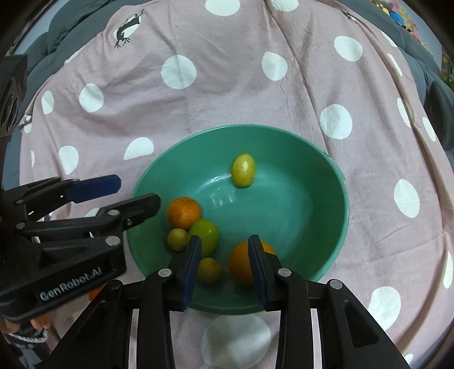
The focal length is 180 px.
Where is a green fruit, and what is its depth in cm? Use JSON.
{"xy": [204, 228], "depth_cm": 18.0}
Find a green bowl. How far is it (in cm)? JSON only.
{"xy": [295, 204], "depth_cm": 20.7}
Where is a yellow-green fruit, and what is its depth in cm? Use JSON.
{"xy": [210, 270], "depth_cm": 15.7}
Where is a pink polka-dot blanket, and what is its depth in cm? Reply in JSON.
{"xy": [169, 71], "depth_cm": 25.3}
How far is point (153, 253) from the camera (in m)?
0.15
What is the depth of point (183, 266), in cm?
8.3
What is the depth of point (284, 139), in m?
0.19
